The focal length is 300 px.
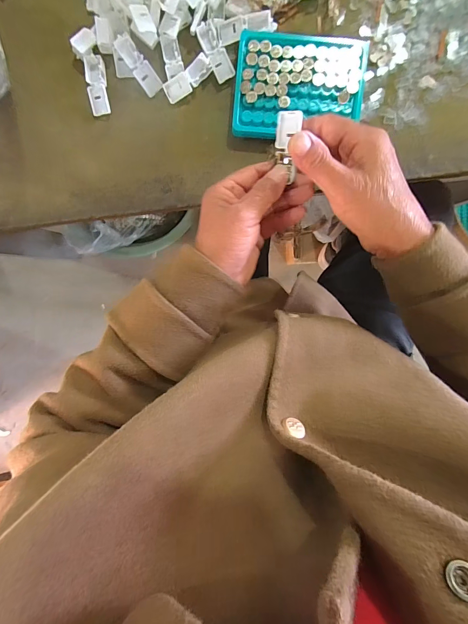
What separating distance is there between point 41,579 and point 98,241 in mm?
827

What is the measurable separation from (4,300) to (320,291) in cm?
112.8

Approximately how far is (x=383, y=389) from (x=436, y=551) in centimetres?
11.3

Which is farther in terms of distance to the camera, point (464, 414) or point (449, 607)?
point (464, 414)

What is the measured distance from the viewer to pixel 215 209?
25.8cm

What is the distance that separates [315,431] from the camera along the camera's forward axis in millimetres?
202

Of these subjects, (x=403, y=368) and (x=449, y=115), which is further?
(x=449, y=115)

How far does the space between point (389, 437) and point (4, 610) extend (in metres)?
0.199

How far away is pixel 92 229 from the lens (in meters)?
0.880

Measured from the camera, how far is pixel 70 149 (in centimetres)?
33.0

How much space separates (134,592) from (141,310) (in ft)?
0.601

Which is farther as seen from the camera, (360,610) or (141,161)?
(141,161)

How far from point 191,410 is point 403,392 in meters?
0.142

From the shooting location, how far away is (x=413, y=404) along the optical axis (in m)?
0.191

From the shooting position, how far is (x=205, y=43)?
0.316 metres

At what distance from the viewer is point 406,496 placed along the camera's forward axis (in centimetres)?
12.1

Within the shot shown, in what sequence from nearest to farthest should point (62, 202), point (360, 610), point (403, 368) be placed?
point (360, 610)
point (403, 368)
point (62, 202)

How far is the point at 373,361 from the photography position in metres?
0.244

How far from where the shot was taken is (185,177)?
341 millimetres

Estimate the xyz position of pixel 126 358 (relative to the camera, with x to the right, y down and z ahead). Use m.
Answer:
(-0.091, 0.039, 0.258)

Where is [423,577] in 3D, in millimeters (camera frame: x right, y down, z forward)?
(67, 93, 107)

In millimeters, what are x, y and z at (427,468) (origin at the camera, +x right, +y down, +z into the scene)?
(108, 87, 170)

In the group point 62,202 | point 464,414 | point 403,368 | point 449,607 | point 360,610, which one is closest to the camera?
point 449,607
